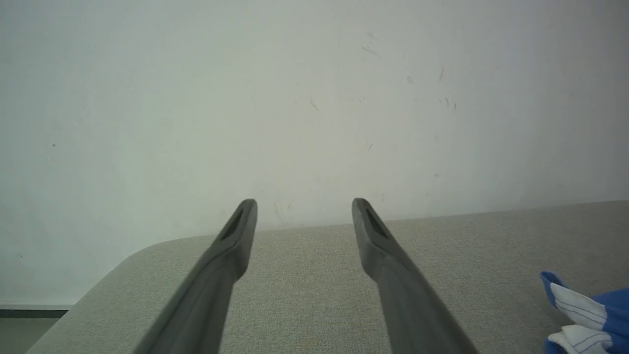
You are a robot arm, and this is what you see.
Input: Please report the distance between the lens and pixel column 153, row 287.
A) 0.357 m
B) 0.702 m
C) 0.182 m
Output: A
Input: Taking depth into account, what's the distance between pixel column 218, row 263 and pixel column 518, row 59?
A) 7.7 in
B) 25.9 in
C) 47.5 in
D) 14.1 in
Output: B
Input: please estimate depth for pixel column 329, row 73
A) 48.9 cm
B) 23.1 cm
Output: A
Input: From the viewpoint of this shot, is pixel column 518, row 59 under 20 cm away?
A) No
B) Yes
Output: A
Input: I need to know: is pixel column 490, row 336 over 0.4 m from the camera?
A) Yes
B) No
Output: B
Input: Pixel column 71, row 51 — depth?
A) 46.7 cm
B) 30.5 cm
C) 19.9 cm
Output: A
